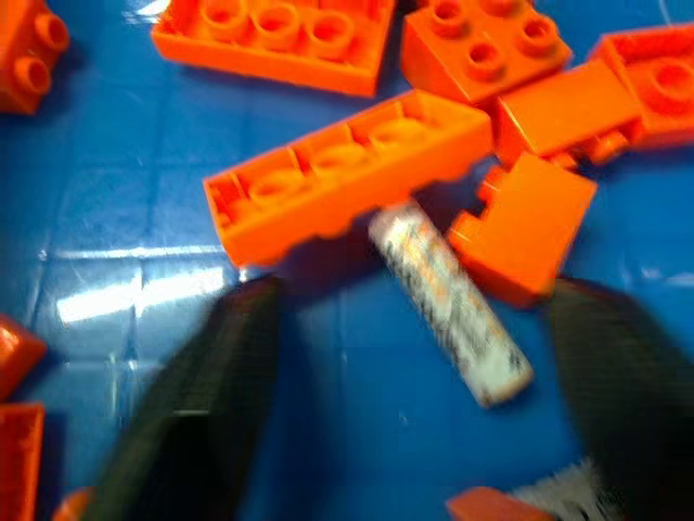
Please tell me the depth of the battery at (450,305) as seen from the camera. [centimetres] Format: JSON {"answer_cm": 9.0}
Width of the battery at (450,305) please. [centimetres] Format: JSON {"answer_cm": 1.3}
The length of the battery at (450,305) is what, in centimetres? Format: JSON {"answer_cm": 4.8}
